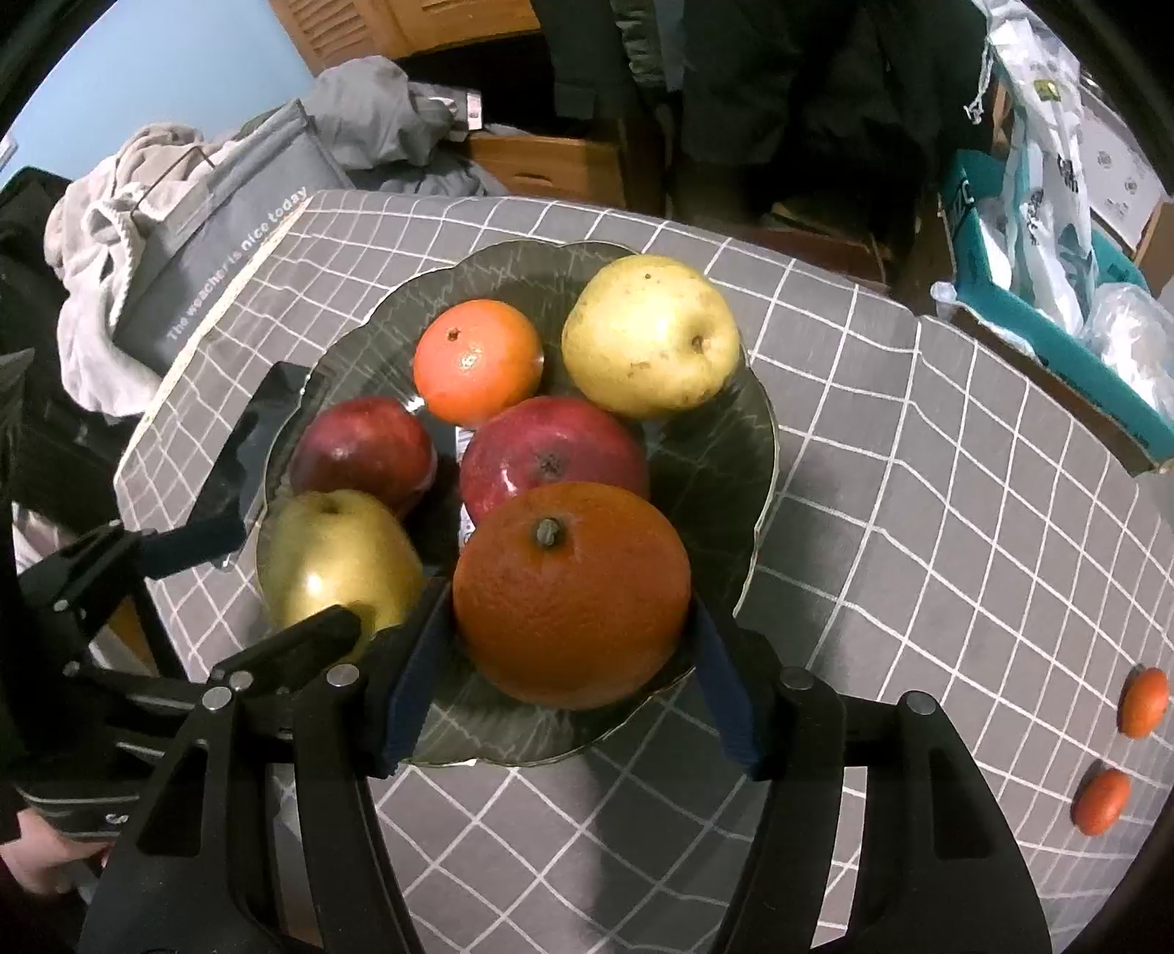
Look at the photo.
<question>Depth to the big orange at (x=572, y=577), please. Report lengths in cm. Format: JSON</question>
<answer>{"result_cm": 9.3}</answer>
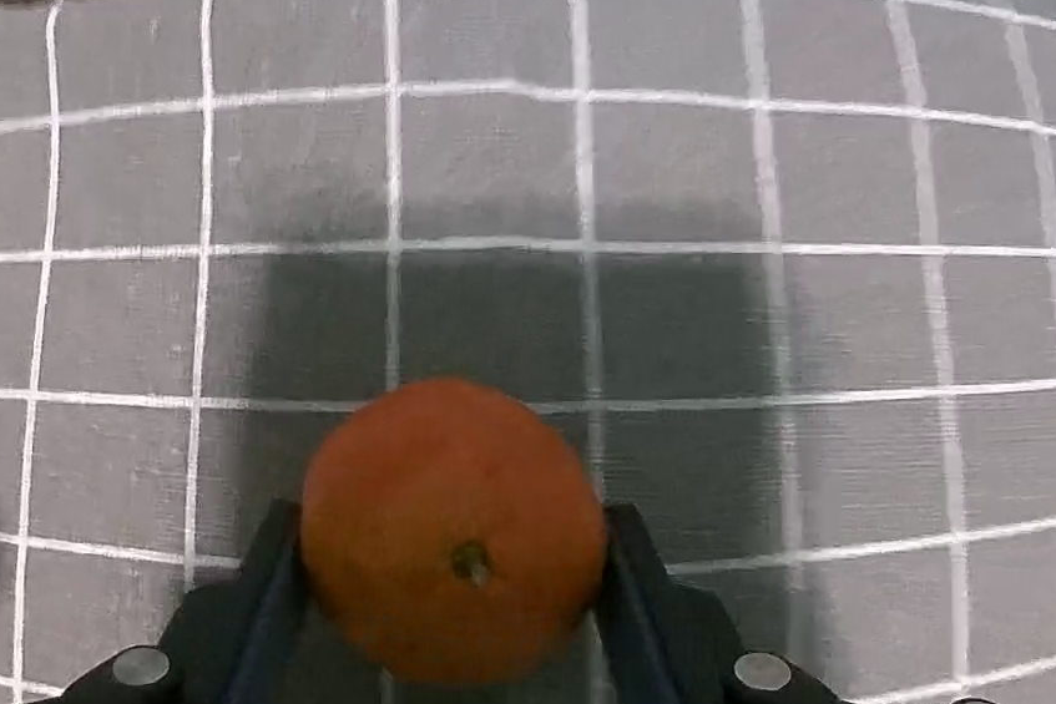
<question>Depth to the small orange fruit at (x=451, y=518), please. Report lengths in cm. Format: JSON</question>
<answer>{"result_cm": 9.1}</answer>
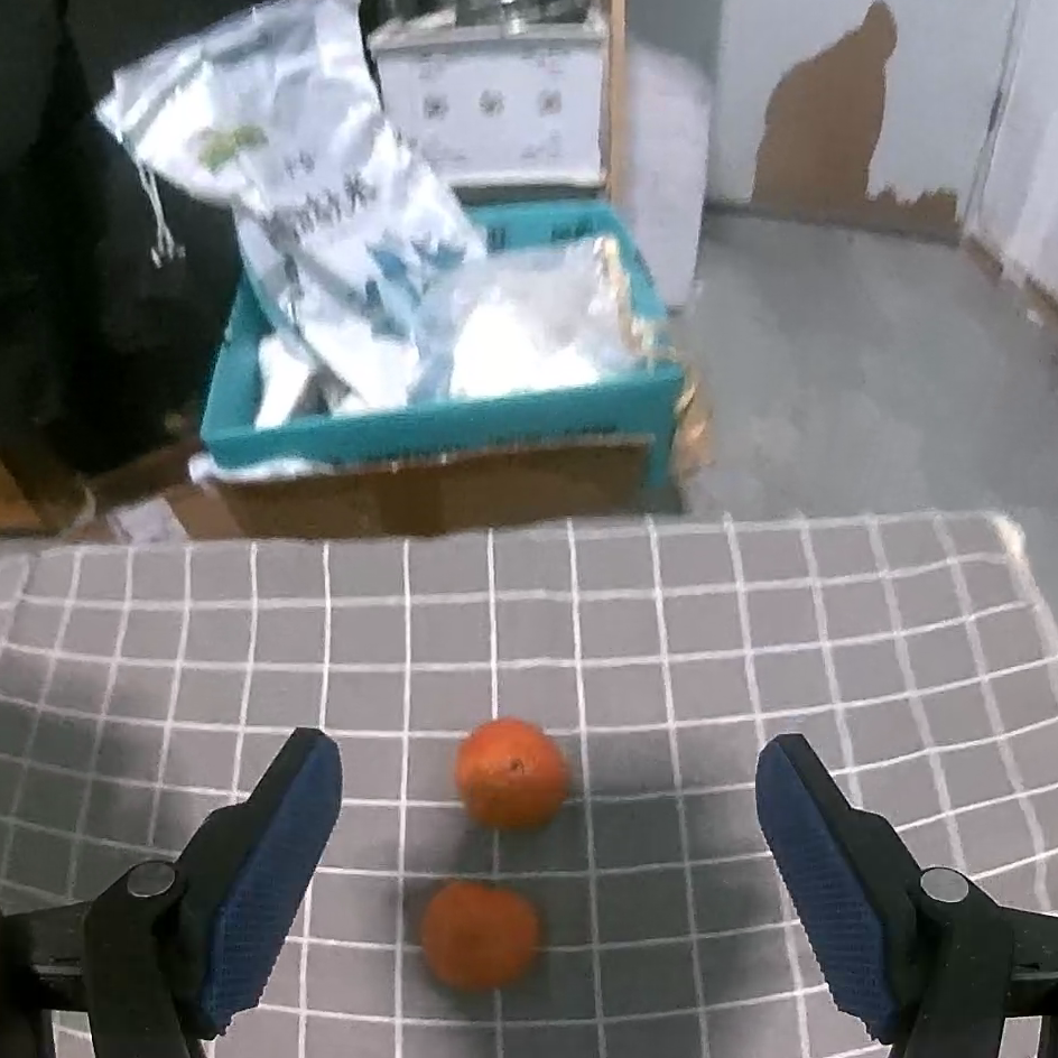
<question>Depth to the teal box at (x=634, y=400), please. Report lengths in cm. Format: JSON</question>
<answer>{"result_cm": 47.1}</answer>
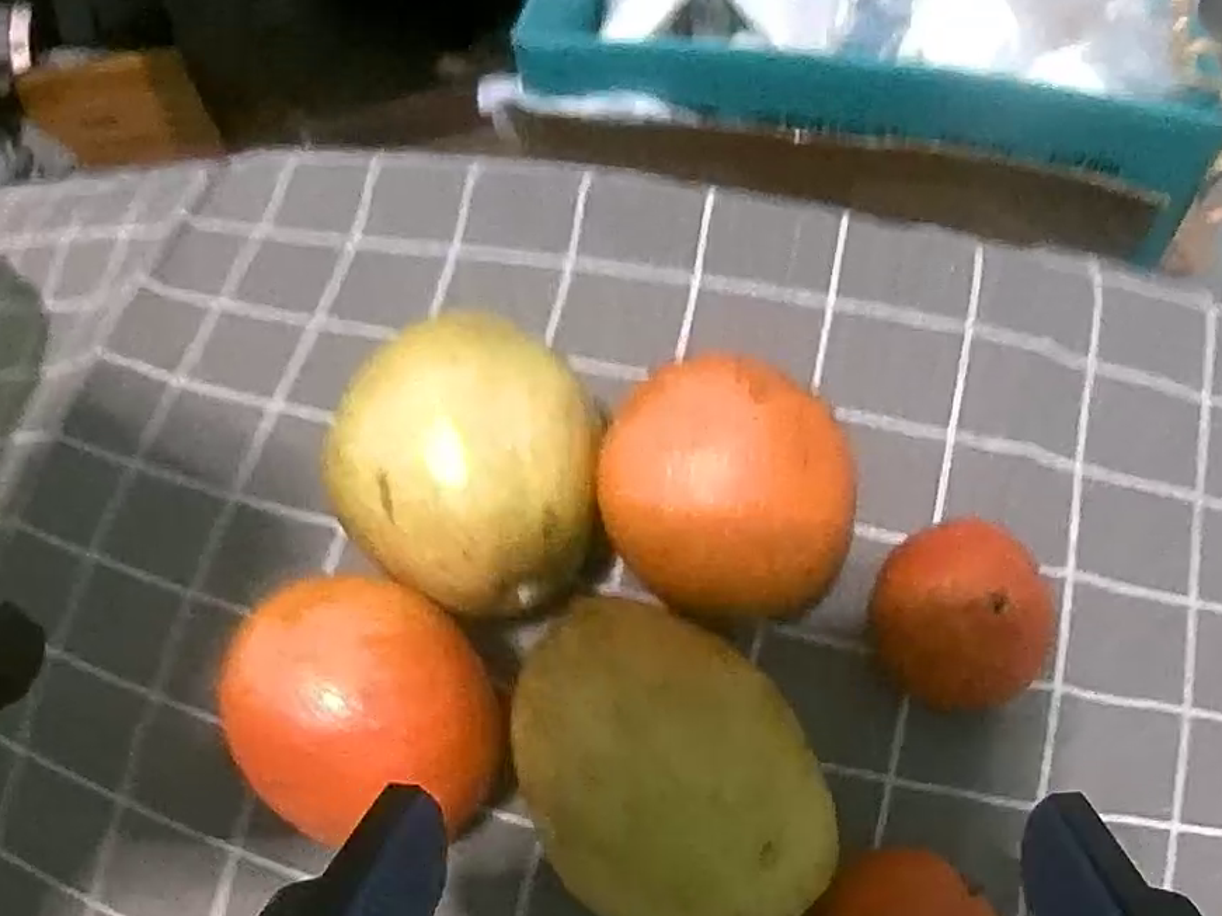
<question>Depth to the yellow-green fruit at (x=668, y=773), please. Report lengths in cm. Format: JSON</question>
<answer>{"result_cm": 15.3}</answer>
